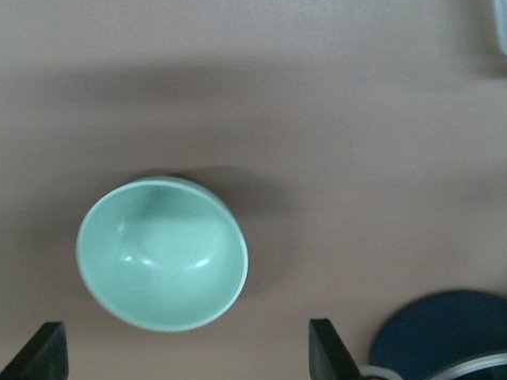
### Is the gripper more to the left than the bowl near [161, 254] is?
Options: Yes | No
No

### Teleop check — nudging the hand 42 cm forward, would it still be short of the bowl near [161, 254]?
Options: No | Yes
No

